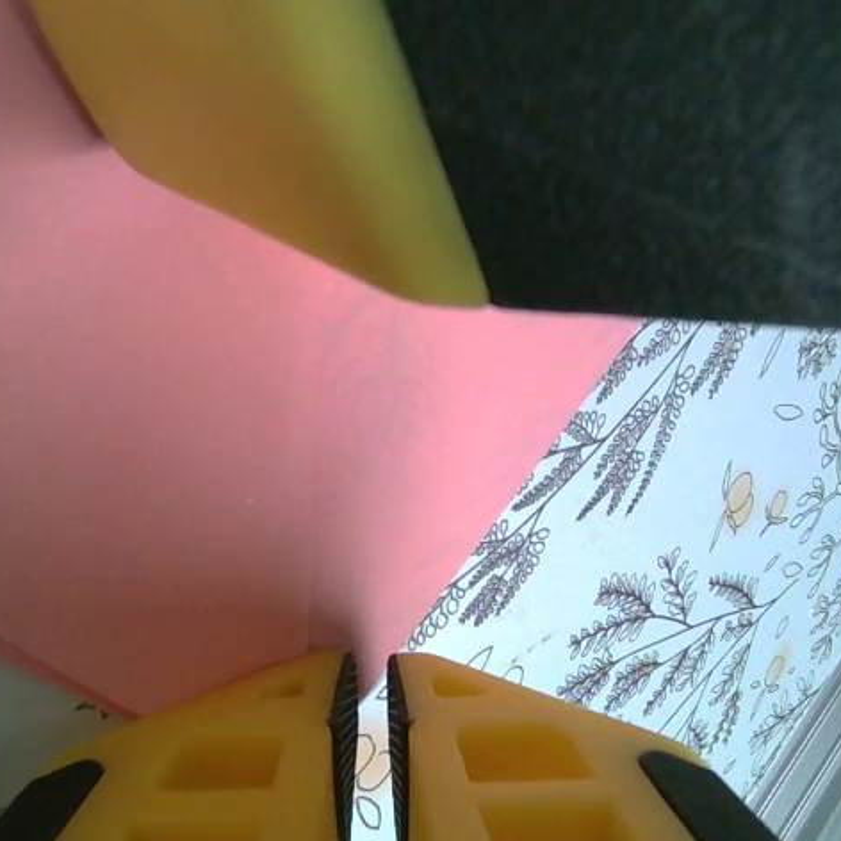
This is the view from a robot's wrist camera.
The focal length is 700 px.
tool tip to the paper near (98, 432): 5.1 cm.
